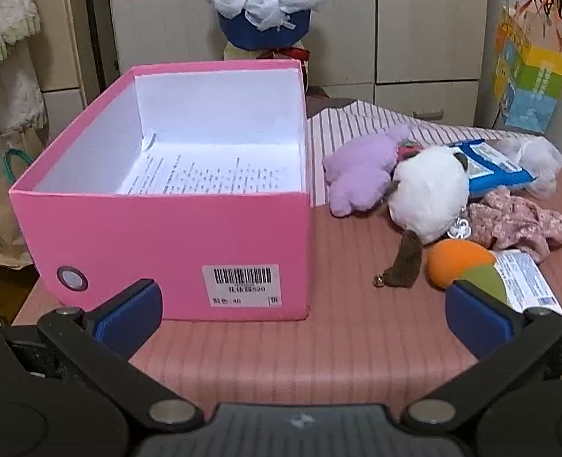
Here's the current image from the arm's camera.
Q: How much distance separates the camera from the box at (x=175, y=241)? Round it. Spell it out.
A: twenty-eight centimetres
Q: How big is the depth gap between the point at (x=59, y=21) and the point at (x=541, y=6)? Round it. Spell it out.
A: thirty-two centimetres
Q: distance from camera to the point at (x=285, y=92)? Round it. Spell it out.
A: fifty centimetres
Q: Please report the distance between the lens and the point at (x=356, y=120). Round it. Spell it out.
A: fifty-nine centimetres
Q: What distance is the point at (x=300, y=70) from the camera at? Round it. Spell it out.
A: forty-eight centimetres
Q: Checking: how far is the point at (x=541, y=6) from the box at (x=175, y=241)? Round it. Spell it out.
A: ninety-five centimetres
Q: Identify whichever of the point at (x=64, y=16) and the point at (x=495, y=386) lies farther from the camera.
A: the point at (x=64, y=16)
